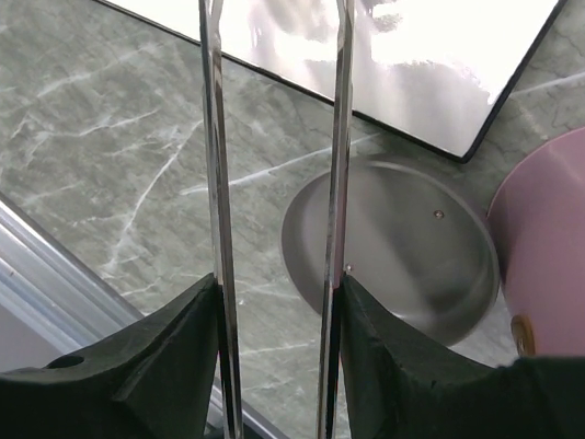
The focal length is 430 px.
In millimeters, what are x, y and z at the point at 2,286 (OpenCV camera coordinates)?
(-226, 52, 333)

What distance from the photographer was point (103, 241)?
29.0cm

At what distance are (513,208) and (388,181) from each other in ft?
0.198

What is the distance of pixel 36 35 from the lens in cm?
23.1

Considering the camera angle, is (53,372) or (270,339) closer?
(53,372)

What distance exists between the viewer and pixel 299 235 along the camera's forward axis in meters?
0.245

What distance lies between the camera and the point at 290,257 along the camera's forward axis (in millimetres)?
246

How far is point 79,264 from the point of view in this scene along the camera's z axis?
306 mm

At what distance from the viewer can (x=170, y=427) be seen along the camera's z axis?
0.287ft

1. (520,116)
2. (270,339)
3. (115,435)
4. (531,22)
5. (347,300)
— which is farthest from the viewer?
(270,339)

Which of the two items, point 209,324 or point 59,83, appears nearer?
point 209,324

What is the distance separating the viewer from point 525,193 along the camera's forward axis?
0.201 m

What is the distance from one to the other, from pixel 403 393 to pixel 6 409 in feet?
0.153

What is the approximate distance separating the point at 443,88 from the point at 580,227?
77mm

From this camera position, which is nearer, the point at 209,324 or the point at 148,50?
the point at 209,324

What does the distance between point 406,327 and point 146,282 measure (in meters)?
0.243

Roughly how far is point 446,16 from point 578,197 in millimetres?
90

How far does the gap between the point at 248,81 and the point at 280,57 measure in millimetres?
30

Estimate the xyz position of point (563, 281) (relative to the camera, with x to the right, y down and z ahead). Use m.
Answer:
(0.096, 0.022, 0.150)

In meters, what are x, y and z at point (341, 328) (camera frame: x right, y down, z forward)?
(0.015, 0.033, 0.130)

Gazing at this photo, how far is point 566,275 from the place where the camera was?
15.1cm

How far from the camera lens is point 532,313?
0.157 metres

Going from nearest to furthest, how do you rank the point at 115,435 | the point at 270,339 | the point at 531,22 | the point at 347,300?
the point at 115,435 → the point at 347,300 → the point at 531,22 → the point at 270,339
